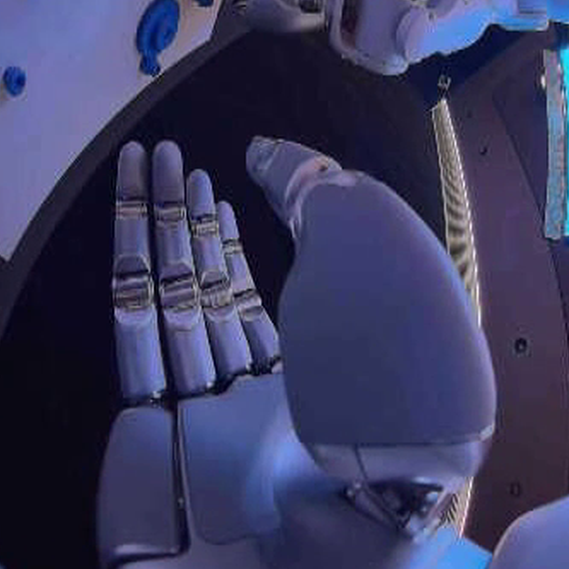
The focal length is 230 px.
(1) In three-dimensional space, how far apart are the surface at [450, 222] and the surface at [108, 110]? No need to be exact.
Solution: Approx. 2.1 m
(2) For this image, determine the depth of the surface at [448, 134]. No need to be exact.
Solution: Approx. 1.9 m
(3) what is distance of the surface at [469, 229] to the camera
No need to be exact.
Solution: Approx. 1.4 m
